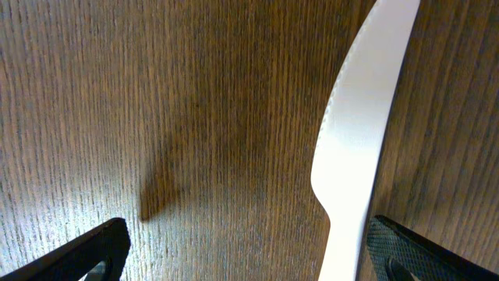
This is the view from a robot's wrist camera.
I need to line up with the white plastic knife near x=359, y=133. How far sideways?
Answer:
right: 4.1 cm
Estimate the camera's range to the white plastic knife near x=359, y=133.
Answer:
approx. 9.2 cm
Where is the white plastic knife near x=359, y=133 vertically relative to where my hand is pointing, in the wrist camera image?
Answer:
up: 3.4 cm
